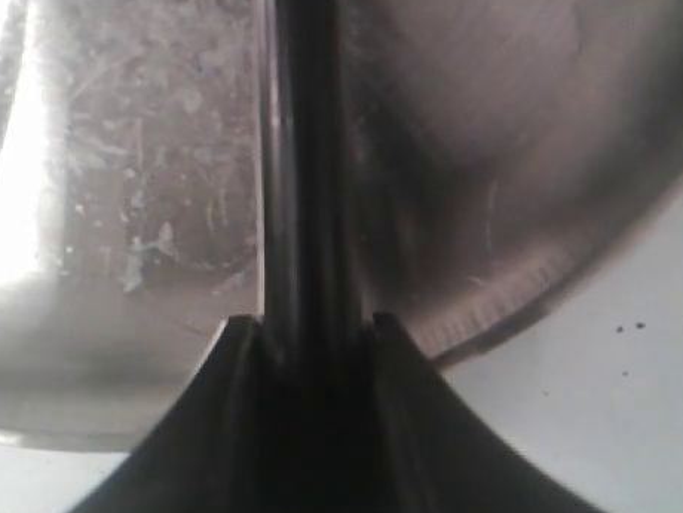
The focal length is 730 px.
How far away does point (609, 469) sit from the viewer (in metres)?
0.15

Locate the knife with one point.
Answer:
[305, 109]

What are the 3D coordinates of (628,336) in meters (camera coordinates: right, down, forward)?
(0.055, 0.015, 0.147)

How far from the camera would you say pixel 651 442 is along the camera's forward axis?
5.97 inches

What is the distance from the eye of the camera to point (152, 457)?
0.246 ft

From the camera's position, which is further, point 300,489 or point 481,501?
point 300,489

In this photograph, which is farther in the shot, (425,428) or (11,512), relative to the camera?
(11,512)

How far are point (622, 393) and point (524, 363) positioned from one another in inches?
0.77

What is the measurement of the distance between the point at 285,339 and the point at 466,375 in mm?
60

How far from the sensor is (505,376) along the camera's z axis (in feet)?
0.49

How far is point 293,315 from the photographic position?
100 millimetres

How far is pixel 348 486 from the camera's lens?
4.03 inches

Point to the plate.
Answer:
[95,186]

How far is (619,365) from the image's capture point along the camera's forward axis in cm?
14.9

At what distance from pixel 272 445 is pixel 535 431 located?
7.0 centimetres

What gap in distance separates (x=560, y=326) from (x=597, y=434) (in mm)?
24

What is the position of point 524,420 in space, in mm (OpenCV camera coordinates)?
(36, 32, 152)

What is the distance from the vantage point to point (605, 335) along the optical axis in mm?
147

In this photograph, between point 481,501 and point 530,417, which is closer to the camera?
point 481,501
